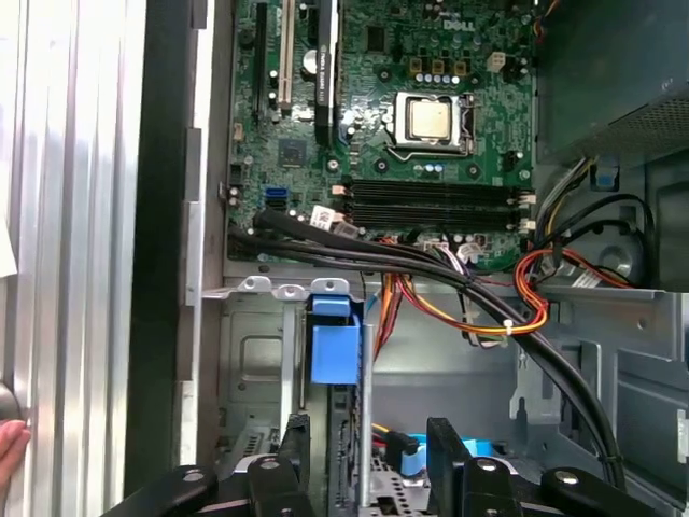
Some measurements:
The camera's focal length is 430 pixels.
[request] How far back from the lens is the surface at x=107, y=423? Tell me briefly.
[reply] From the lens, the surface at x=107, y=423 is about 13.3 in away.
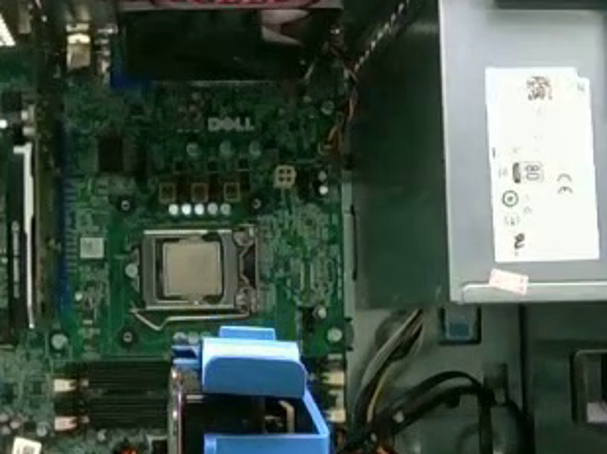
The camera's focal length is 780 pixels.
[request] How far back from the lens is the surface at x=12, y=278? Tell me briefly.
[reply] From the lens, the surface at x=12, y=278 is about 13.9 in away.
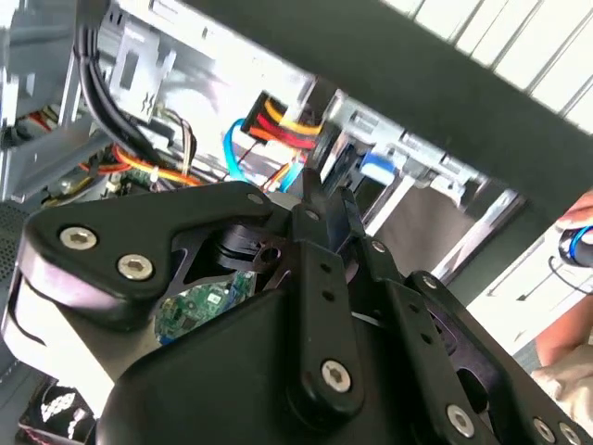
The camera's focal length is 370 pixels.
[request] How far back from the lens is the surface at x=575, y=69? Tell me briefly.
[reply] From the lens, the surface at x=575, y=69 is about 11.8 in away.
